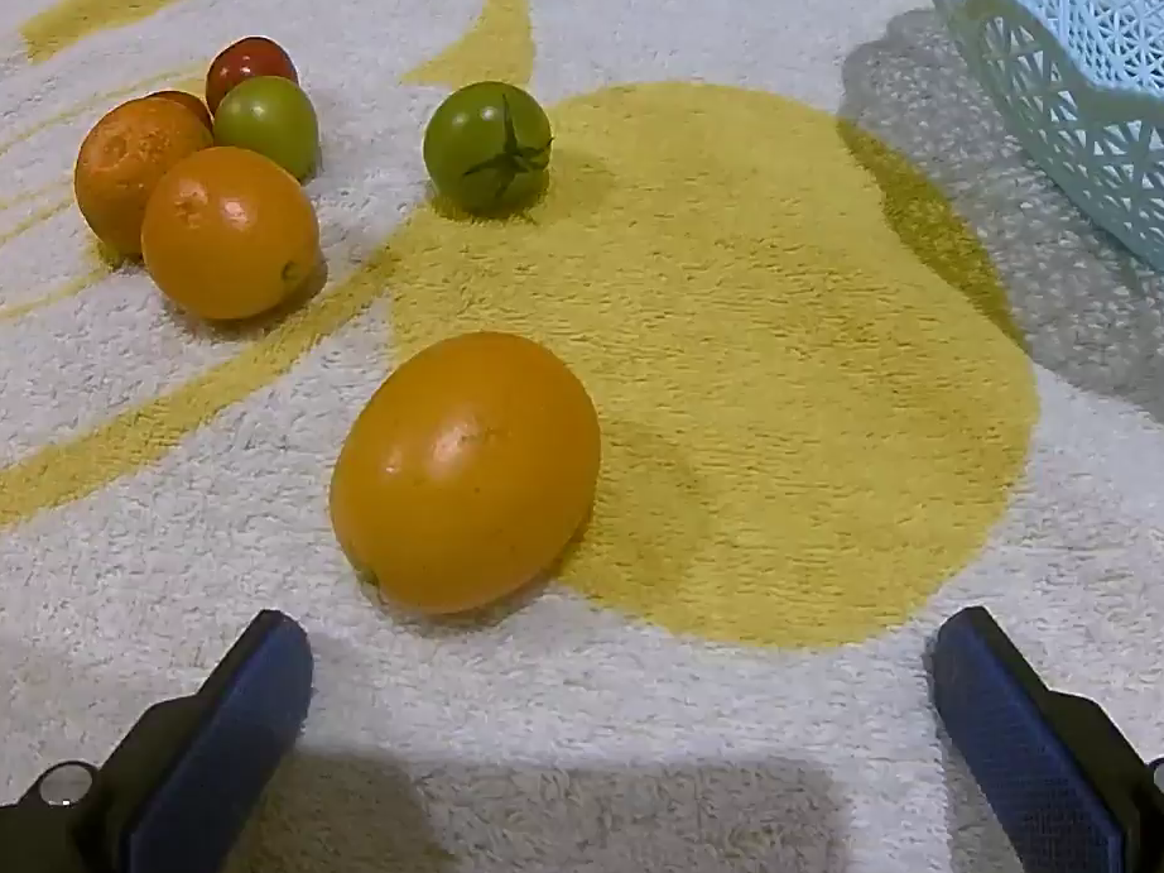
Pushing the orange at pixel (466, 468) in a straight line until it touches the smooth yellow-orange fruit at pixel (143, 137): which way does the orange at pixel (466, 468) travel in the camera's view, left or right?
(A) left
(B) right
-> A
Wedging a spacer between the orange at pixel (466, 468) and the smooth yellow-orange fruit at pixel (143, 137), should it be placed just left or right of the smooth yellow-orange fruit at pixel (143, 137) in the image?
(A) right
(B) left
-> A
Which has less clearance from the photo's bottom edge, the orange at pixel (466, 468) or the smooth yellow-orange fruit at pixel (143, 137)?
(A) the orange
(B) the smooth yellow-orange fruit
-> A
Moving your eyes upward from the bottom of the picture, which do you hit first: the orange at pixel (466, 468) or the green tomato at pixel (486, 148)?
(A) the green tomato
(B) the orange
-> B
